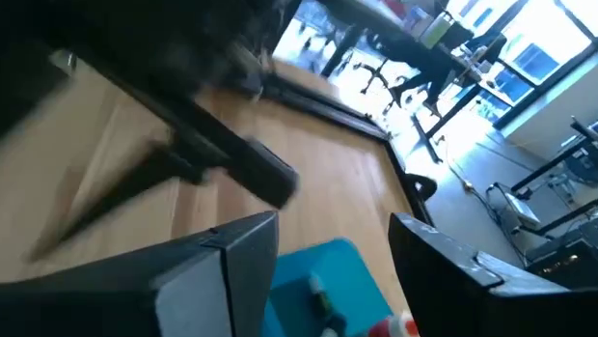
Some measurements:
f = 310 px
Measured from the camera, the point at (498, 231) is 106.1 in away.
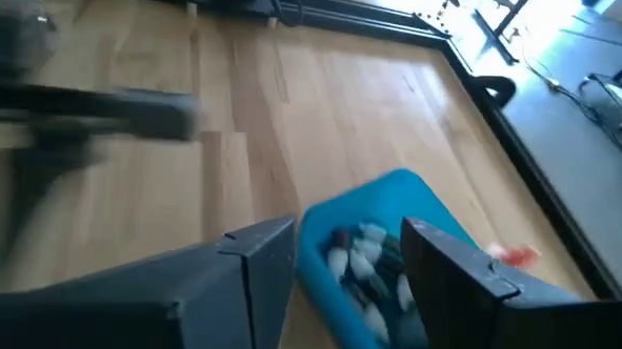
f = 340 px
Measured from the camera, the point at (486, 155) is 17.8 in away.
